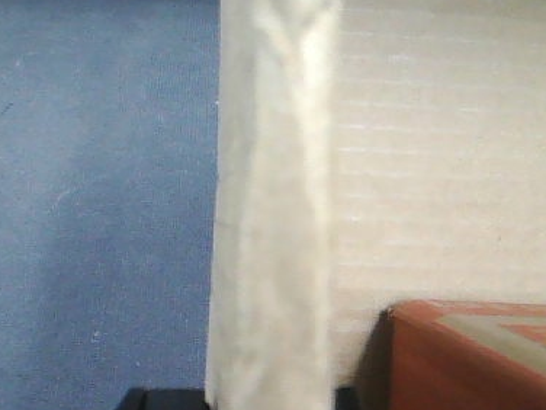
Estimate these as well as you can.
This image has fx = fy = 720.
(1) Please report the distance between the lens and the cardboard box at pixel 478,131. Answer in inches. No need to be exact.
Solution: 10 in
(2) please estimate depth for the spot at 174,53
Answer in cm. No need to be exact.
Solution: 75 cm
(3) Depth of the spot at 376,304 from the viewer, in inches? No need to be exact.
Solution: 9 in
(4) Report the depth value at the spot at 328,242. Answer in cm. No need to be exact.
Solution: 8 cm
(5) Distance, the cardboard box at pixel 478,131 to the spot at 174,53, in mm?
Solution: 540 mm
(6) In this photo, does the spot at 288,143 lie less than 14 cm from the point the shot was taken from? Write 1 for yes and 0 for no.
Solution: 1
